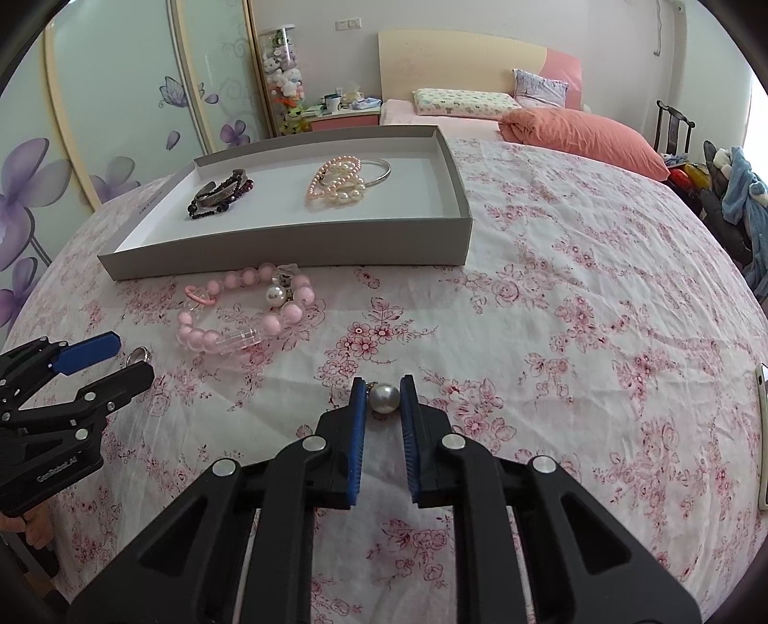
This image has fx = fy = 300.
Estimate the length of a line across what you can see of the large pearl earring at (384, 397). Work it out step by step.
Actual size ≈ 1.4 cm
Opposite edges: (384, 383), (384, 414)
Size in the image = 414 − 383 = 31 px
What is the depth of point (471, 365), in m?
0.136
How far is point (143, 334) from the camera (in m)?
0.160
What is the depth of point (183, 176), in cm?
29.4
